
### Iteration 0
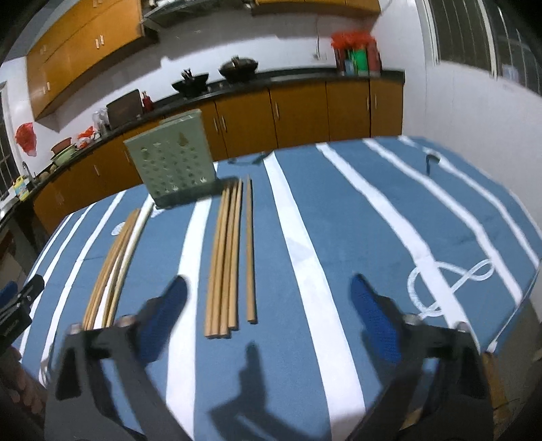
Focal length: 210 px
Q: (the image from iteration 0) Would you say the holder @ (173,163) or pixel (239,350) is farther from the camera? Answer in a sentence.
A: Of the pair the holder @ (173,163) and pixel (239,350), the one farther out is the holder @ (173,163).

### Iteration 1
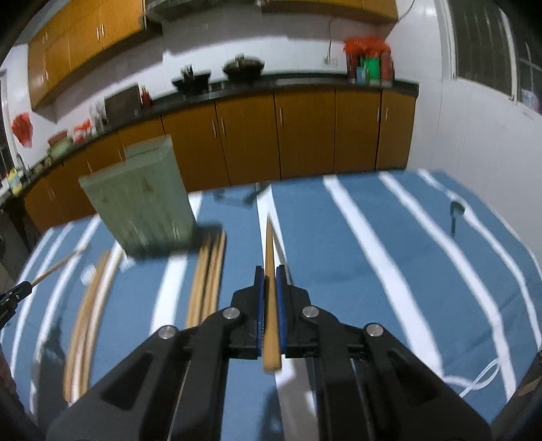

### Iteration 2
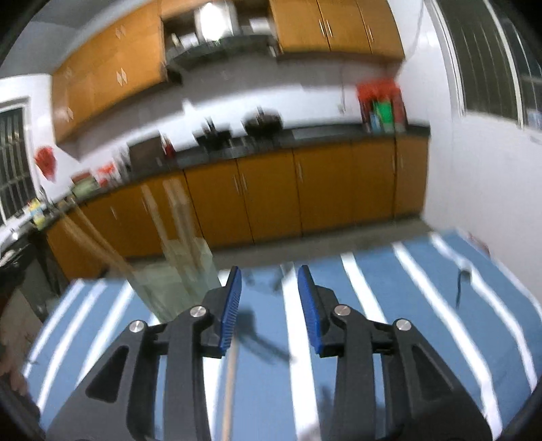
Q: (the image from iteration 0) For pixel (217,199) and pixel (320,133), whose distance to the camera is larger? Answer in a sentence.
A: In terms of distance to the camera, between pixel (217,199) and pixel (320,133) the larger belongs to pixel (320,133).
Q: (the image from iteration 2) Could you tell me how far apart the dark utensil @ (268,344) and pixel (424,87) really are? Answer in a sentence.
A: A string stretched from the dark utensil @ (268,344) to pixel (424,87) would measure 1.955 metres.
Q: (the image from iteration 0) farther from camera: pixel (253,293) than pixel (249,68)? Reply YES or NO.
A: NO.
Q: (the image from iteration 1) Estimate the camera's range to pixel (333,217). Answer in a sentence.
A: Along the camera's viewing axis, pixel (333,217) is 0.310 metres out.
